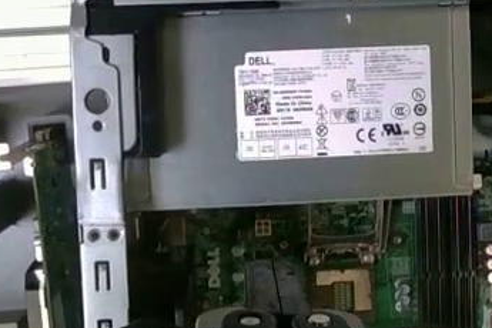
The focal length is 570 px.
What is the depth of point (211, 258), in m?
0.367
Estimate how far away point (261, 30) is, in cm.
22.1
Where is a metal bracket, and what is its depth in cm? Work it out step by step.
Pixel: (97, 149)
Edge pixels: (76, 167), (123, 165)
Size in pixels = sqrt((123 - 76)**2 + (167 - 165)**2) = 47 px
Actual size ~ 1.7 cm
Depth = focal length * actual size / size in pixels = 570 * 1.7 / 47 = 20.6 cm
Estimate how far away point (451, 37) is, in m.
0.223
